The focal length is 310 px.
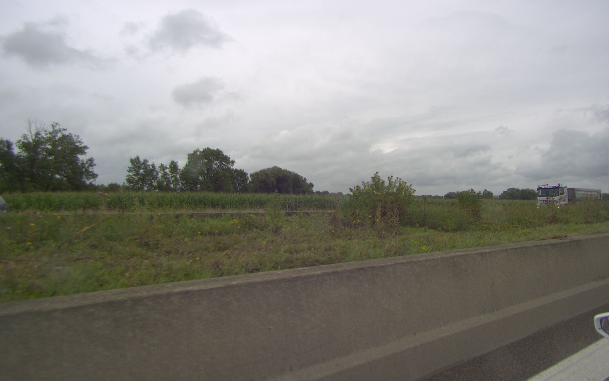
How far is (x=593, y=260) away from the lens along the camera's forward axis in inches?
183

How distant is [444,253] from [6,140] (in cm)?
9577

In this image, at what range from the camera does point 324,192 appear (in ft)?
149

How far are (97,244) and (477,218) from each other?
7179 millimetres

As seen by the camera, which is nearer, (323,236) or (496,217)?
(323,236)

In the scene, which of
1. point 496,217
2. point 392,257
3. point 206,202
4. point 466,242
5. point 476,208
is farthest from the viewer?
point 206,202

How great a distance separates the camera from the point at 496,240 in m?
3.91

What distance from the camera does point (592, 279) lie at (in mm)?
4461

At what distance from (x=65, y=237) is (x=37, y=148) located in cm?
8925

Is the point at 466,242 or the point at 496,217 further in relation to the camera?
the point at 496,217

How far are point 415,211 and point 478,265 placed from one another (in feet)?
10.5

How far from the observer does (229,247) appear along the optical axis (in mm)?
3544

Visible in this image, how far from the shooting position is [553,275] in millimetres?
4039

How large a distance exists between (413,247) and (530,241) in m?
1.82

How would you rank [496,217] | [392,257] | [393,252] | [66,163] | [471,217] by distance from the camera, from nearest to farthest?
[392,257] < [393,252] < [471,217] < [496,217] < [66,163]

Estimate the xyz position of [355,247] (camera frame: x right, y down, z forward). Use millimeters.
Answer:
(494, 534, 3161)

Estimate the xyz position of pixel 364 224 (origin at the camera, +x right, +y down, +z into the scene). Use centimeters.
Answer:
(96, 51, 516)

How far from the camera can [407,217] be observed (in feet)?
20.7

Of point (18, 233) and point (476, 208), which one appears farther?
point (476, 208)

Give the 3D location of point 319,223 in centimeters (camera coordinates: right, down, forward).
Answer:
(22, 53, 560)

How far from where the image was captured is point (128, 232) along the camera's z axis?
13.1 ft

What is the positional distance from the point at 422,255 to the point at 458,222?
3.61 metres

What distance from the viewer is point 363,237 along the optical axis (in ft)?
14.6
